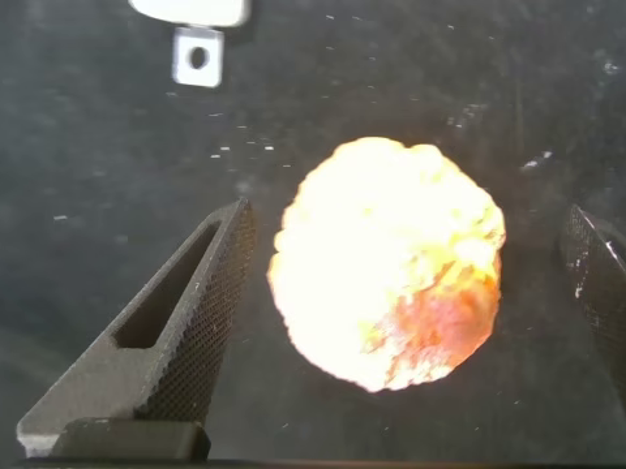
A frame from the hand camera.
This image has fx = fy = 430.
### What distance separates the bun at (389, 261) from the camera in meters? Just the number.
0.111

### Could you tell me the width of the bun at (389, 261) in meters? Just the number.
0.068

